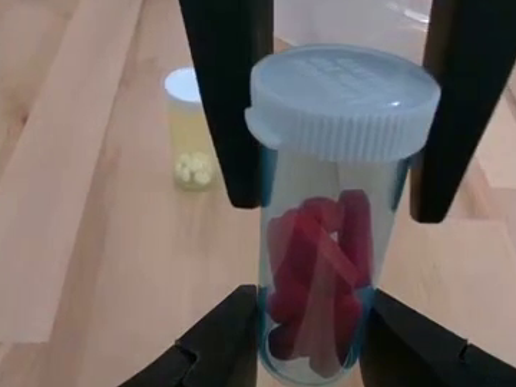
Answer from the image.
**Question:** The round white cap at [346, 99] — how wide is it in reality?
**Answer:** 0.027 m

